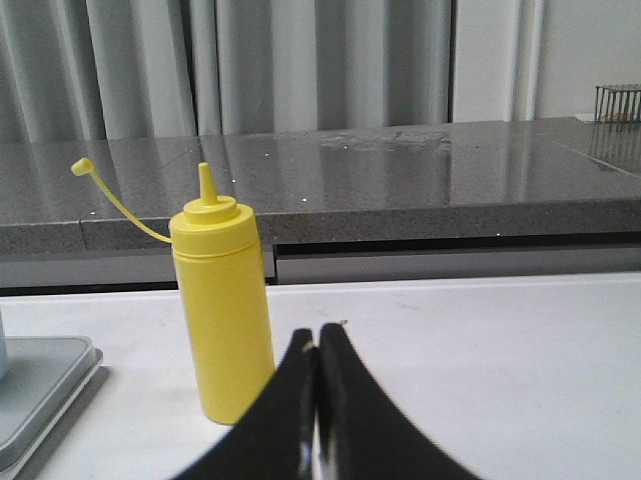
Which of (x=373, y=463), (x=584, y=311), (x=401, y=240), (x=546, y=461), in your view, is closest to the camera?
(x=373, y=463)

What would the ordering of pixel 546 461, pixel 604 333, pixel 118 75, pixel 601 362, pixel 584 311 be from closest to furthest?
pixel 546 461, pixel 601 362, pixel 604 333, pixel 584 311, pixel 118 75

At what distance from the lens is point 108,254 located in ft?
2.02

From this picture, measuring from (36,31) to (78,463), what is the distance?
3.614 feet

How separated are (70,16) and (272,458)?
4.183 feet

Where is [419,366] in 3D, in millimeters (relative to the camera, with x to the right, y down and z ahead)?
(91, 124, 443)

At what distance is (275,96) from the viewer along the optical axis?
1.21 meters

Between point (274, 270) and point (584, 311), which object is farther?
point (274, 270)

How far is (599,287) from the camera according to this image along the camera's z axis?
55.6cm

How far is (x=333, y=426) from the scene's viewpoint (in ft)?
0.25

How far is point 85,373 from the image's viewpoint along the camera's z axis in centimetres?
42.8

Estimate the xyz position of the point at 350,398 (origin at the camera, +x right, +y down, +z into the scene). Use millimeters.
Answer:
(5, 28, 81)

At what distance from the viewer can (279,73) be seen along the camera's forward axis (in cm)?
118.8

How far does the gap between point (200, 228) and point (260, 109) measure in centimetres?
93.4

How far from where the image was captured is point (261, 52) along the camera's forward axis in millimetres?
1171

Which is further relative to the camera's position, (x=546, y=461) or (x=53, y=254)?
(x=53, y=254)

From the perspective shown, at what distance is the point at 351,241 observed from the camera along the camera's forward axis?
62.5 cm

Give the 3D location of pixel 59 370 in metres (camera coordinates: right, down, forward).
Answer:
(-0.212, 0.117, 0.409)

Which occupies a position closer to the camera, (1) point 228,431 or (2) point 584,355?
(1) point 228,431

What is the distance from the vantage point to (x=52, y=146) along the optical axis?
3.739ft

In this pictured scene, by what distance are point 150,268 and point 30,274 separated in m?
0.15

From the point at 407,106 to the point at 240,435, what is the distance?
1162mm

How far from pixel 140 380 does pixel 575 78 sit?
104.9 cm
